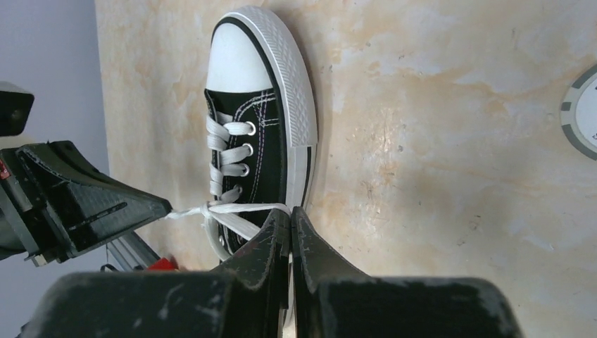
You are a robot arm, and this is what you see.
What is the distance between the camera and the spot at (64, 63) (inches)? Number only.
Answer: 21.6
Which is at less depth: the spot at (512, 96) or the spot at (24, 204)?
Answer: spot at (512, 96)
Given the spot at (305, 198) and the spot at (513, 116), return the one farther from the camera.
Answer: spot at (305, 198)
Estimate depth: the spot at (22, 80). In inches, please. Number only.
Answer: 20.4
